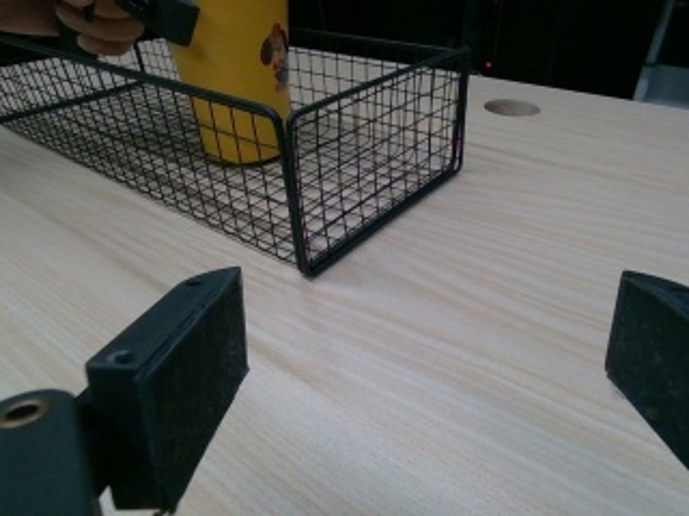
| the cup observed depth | 11 inches |
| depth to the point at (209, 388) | 3 inches |
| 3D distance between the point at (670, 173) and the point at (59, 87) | 22 inches |
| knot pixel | Not found |
